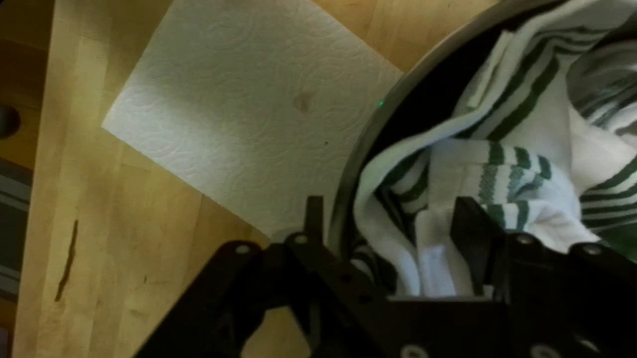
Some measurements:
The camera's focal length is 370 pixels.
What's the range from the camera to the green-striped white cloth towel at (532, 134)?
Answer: 16.8 centimetres
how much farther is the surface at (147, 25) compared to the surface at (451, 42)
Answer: 12.2 centimetres
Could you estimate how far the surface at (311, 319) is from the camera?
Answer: 10.6 centimetres
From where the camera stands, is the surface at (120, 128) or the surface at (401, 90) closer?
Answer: the surface at (401, 90)
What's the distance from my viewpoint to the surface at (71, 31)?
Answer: 27.9 centimetres
